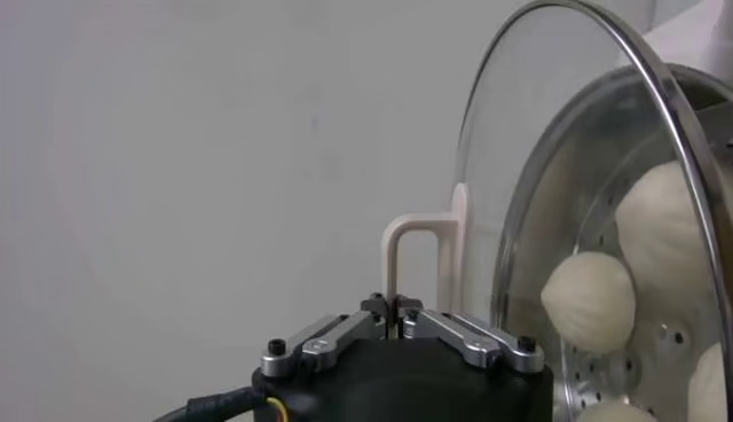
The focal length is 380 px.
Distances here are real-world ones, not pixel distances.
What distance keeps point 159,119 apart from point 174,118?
0.022m

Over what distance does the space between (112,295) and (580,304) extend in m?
0.609

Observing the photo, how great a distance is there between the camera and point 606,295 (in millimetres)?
273

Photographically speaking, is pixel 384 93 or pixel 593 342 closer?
pixel 593 342

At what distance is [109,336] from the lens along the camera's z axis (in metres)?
0.559

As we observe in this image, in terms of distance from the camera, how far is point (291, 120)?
1.779 feet

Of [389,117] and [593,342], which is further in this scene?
[389,117]

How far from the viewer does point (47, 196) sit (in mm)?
546

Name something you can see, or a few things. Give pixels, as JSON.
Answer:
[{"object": "glass", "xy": [504, 195]}]

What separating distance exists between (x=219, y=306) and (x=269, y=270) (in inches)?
3.72

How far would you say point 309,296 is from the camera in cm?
55.7

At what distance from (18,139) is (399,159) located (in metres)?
0.554

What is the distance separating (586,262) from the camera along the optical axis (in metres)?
0.298

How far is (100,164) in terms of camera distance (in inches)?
21.44

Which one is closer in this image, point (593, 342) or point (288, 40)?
point (593, 342)

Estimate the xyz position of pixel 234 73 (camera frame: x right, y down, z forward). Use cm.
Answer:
(-19.5, -20.2, 53.8)

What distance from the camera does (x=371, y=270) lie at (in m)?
0.553

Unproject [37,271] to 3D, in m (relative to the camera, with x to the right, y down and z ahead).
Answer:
(-0.493, 0.084, 0.551)
